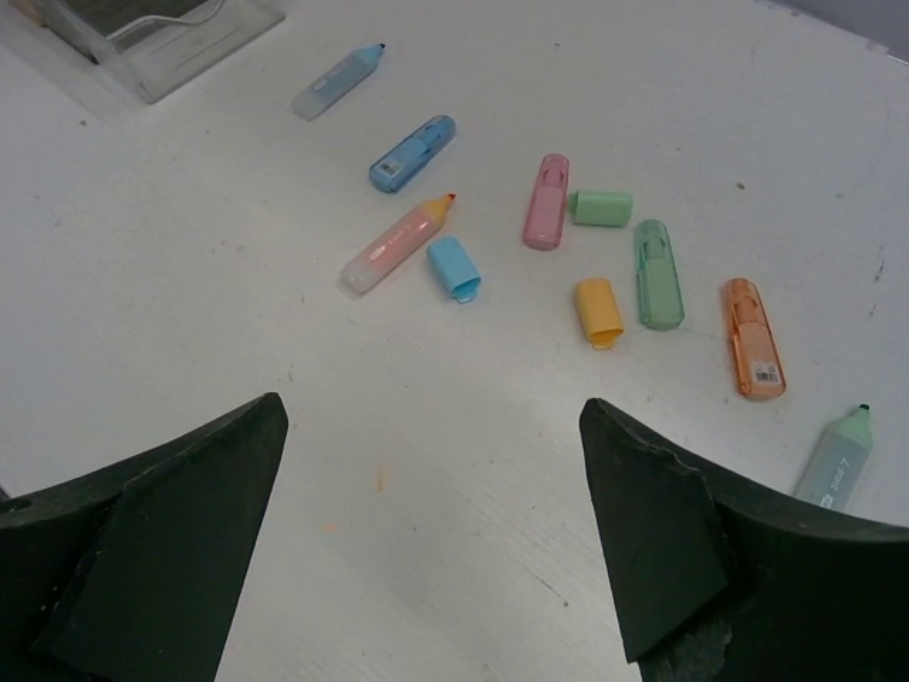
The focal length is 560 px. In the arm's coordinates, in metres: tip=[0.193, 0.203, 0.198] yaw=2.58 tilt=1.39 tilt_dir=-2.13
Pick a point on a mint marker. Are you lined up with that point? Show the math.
Mint marker: at (844, 448)
Spot straight below the gripper: (450, 536)
Gap right in the image ≈ 0.226 m
Gap up in the image ≈ 0.046 m
Image right, in the arm's axes = (cos(yaw), sin(yaw)) = (cos(2.58), sin(2.58)) = (-0.846, 0.533)
Image up, in the arm's axes = (-sin(yaw), cos(yaw)) = (-0.533, -0.846)
Move = gap right × image right + gap up × image up = 0.226 × (-0.846, 0.533) + 0.046 × (-0.533, -0.846) = (-0.216, 0.082) m
Target = tip + move = (0.193, 0.203) + (-0.216, 0.082) = (-0.023, 0.285) m
Length of the move = √((-0.216)² + 0.082²) = 0.231 m
Lined up (within 0.02 m)? 0.231 ≥ 0.02, so no
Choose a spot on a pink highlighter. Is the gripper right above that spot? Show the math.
Pink highlighter: at (547, 202)
Spot straight below the gripper: (450, 536)
Gap right in the image ≈ 0.068 m
Gap up in the image ≈ 0.226 m
Image right, in the arm's axes = (cos(yaw), sin(yaw)) = (cos(2.58), sin(2.58)) = (-0.846, 0.533)
Image up, in the arm's axes = (-sin(yaw), cos(yaw)) = (-0.533, -0.846)
Move = gap right × image right + gap up × image up = 0.068 × (-0.846, 0.533) + 0.226 × (-0.533, -0.846) = (-0.178, -0.155) m
Target = tip + move = (0.193, 0.203) + (-0.178, -0.155) = (0.015, 0.048) m
Length of the move = √((-0.178)² + (-0.155)²) = 0.236 m
Lined up (within 0.02 m)? 0.236 ≥ 0.02, so no
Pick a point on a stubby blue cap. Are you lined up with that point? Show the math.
Stubby blue cap: at (452, 266)
Spot straight below the gripper: (450, 536)
Gap right in the image ≈ 0.001 m
Gap up in the image ≈ 0.168 m
Image right, in the arm's axes = (cos(yaw), sin(yaw)) = (cos(2.58), sin(2.58)) = (-0.846, 0.533)
Image up, in the arm's axes = (-sin(yaw), cos(yaw)) = (-0.533, -0.846)
Move = gap right × image right + gap up × image up = 0.001 × (-0.846, 0.533) + 0.168 × (-0.533, -0.846) = (-0.090, -0.142) m
Target = tip + move = (0.193, 0.203) + (-0.090, -0.142) = (0.103, 0.061) m
Length of the move = √((-0.090)² + (-0.142)²) = 0.168 m
Lined up (within 0.02 m)? 0.168 ≥ 0.02, so no
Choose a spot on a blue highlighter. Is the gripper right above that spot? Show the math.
Blue highlighter: at (392, 171)
Spot straight below the gripper: (450, 536)
Gap right in the image ≈ -0.043 m
Gap up in the image ≈ 0.255 m
Image right, in the arm's axes = (cos(yaw), sin(yaw)) = (cos(2.58), sin(2.58)) = (-0.846, 0.533)
Image up, in the arm's axes = (-sin(yaw), cos(yaw)) = (-0.533, -0.846)
Move = gap right × image right + gap up × image up = -0.043 × (-0.846, 0.533) + 0.255 × (-0.533, -0.846) = (-0.100, -0.239) m
Target = tip + move = (0.193, 0.203) + (-0.100, -0.239) = (0.093, -0.036) m
Length of the move = √((-0.100)² + (-0.239)²) = 0.259 m
Lined up (within 0.02 m)? 0.259 ≥ 0.02, so no
